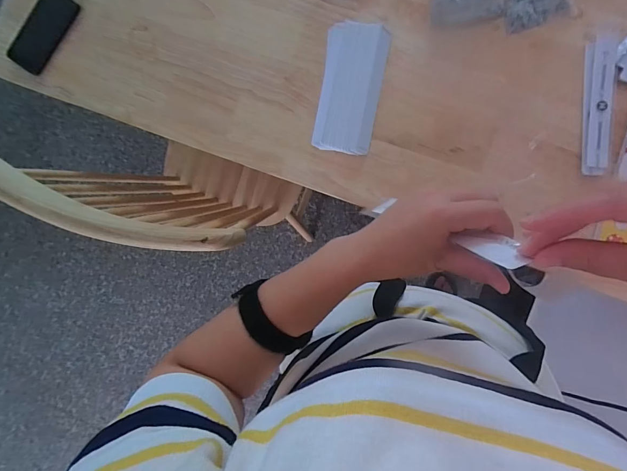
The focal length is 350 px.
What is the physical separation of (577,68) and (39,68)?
2.966 feet

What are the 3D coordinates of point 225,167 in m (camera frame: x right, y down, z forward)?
(-0.231, -0.181, 0.920)

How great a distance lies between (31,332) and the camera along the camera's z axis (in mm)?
1618

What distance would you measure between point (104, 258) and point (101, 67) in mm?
1042

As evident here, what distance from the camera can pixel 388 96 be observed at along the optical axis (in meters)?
0.558

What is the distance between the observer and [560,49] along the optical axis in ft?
1.711

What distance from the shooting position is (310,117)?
0.579m

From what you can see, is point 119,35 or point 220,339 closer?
point 220,339

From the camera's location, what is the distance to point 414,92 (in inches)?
21.78

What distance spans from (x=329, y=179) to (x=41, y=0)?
23.77 inches

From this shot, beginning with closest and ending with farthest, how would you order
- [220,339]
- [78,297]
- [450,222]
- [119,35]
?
[450,222]
[220,339]
[119,35]
[78,297]

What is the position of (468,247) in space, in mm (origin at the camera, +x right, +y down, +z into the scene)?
(112, 8, 246)

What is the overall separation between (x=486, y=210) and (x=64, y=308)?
175.3 centimetres

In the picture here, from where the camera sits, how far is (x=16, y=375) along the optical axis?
1.558m

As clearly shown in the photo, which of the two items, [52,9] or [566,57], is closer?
[566,57]

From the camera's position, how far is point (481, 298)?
1146mm

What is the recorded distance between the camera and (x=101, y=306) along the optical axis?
1443 mm

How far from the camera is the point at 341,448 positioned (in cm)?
18.3

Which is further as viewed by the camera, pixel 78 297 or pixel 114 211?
pixel 78 297

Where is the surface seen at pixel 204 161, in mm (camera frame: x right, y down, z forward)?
(-290, -198, 931)

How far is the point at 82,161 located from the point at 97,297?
0.548 m

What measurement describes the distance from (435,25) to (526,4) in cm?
13.6

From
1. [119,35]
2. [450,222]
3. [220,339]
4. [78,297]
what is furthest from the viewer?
[78,297]
